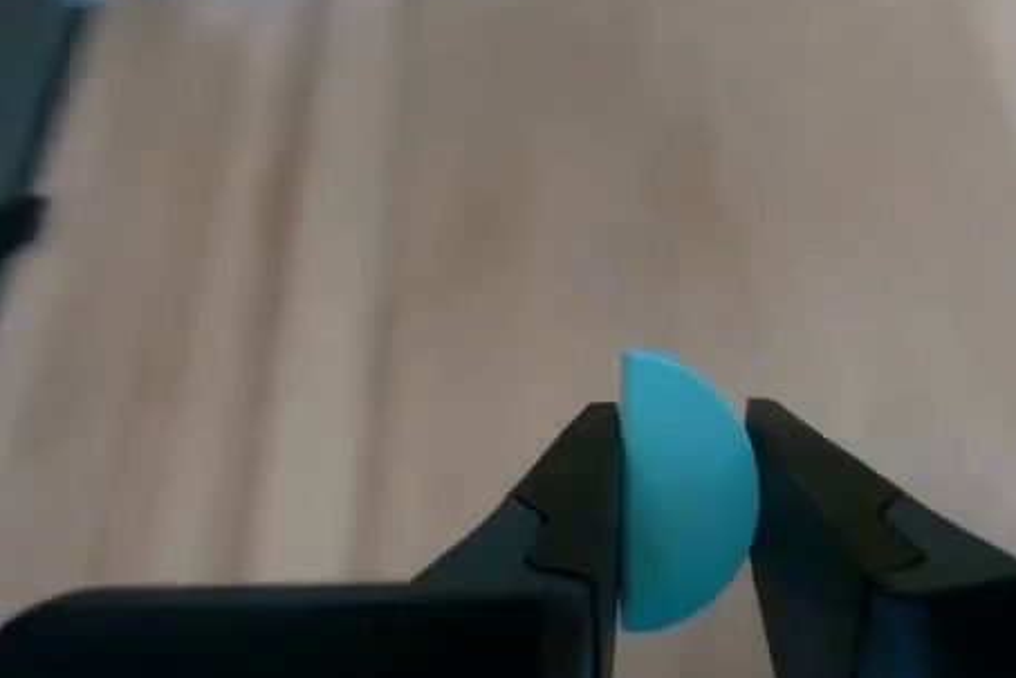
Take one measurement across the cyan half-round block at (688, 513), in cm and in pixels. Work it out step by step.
Real size ≈ 3.1 cm
Endpoints: (687, 366), (690, 615)
Size in pixels = √((690 - 687)² + (615 - 366)²) = 249 px
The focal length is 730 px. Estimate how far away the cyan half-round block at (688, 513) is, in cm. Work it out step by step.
Depth = focal length × real size / size in pixels = 730 × 3.1 / 249 = 9.1 cm
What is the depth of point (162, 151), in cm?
32.8
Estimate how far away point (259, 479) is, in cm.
23.4
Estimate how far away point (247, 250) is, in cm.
27.8
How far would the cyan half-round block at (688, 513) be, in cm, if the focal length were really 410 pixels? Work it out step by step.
Depth = focal length × real size / size in pixels = 410 × 3.1 / 249 = 5.1 cm
